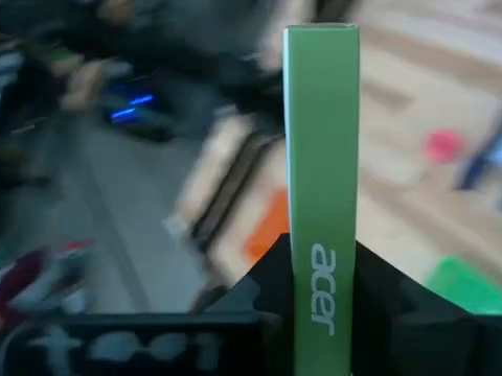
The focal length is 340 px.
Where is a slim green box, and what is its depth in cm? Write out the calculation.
Position in the image: (321, 46)
Edges: (290, 200), (356, 200)
Span in pixels = 356 - 290 = 66 px
Physical span ≈ 1.4 cm
Depth = focal length × physical span / span in pixels = 340 × 1.4 / 66 = 7.2 cm
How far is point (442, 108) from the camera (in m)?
0.50
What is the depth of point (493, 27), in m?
0.48
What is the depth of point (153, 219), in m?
2.55
